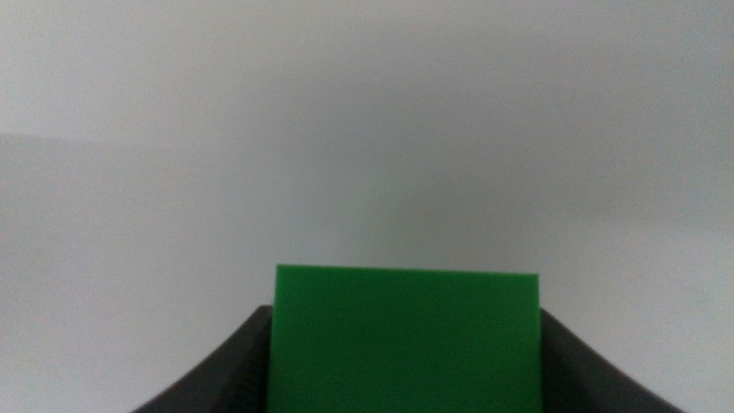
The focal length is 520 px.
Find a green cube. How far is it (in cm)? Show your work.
Position in the image: (398, 340)
Edges: (272, 339), (539, 339)
Size in the image = 539 − 272 = 267 px
Physical size ≈ 5.1 cm
Distance = focal length × physical size / size in the image = 520 × 5.1 / 267 = 9.9 cm
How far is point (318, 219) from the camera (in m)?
0.189
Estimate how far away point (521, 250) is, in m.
0.191
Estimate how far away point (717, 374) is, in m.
0.185
